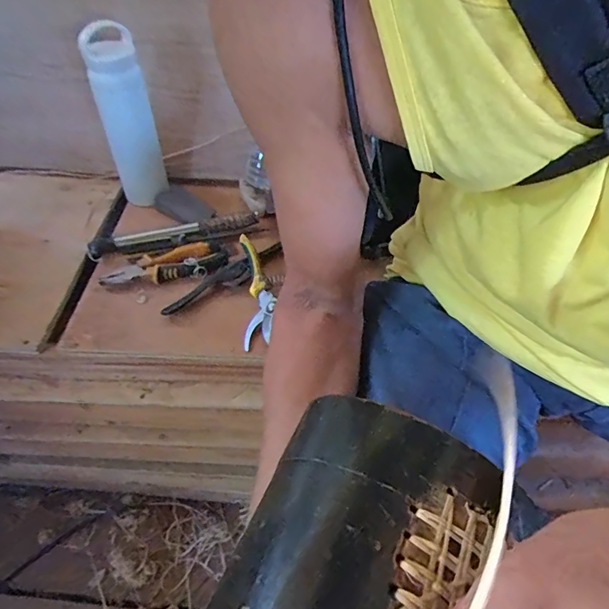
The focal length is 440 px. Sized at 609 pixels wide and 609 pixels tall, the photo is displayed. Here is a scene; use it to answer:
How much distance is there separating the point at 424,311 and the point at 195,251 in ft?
1.044

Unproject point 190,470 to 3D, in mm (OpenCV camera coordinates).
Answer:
(-154, 225, 593)

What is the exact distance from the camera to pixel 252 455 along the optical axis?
58.0 centimetres

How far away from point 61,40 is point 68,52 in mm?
22

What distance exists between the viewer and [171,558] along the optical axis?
630 millimetres

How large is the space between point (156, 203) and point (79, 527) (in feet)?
1.618

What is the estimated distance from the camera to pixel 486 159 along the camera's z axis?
0.231 m

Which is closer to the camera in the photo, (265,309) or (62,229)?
(265,309)

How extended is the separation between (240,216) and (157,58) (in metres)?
0.244

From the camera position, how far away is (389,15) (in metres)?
0.191

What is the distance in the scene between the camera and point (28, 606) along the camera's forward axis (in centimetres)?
58.7

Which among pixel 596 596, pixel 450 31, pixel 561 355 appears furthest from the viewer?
pixel 561 355

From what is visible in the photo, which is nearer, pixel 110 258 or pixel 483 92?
pixel 483 92

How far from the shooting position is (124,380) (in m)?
0.539

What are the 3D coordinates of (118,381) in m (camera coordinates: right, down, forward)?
(-0.229, 0.096, 0.540)

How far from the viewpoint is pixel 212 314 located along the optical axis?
0.543 m

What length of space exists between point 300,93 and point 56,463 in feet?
1.962

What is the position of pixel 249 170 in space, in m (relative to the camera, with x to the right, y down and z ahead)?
(-0.083, -0.202, 0.656)

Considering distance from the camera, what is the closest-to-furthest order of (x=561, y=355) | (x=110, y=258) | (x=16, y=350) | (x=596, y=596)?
(x=596, y=596)
(x=561, y=355)
(x=16, y=350)
(x=110, y=258)

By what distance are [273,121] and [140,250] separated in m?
0.382

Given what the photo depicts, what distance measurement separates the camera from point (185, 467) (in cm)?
59.0

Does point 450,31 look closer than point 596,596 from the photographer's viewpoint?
No

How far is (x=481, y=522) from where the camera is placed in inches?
8.91
